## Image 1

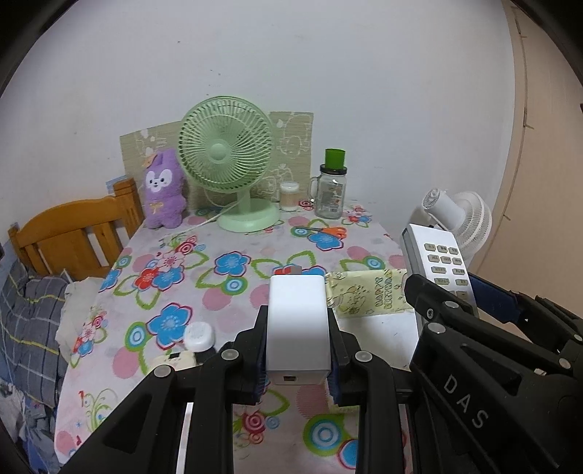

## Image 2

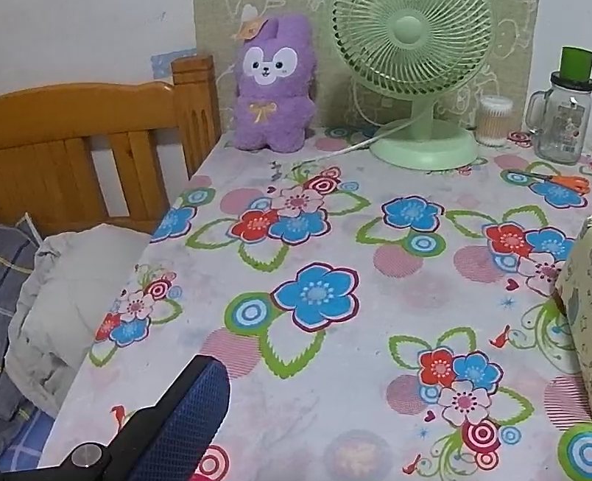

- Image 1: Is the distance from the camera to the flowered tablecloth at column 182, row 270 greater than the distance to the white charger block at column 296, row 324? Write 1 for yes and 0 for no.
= 1
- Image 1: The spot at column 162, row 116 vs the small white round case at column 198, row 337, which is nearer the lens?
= small white round case at column 198, row 337
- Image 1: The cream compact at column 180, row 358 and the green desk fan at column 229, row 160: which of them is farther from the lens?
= green desk fan
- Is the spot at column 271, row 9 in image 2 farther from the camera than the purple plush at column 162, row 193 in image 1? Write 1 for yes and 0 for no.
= 1
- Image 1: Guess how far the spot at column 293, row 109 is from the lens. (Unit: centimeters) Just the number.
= 53.8
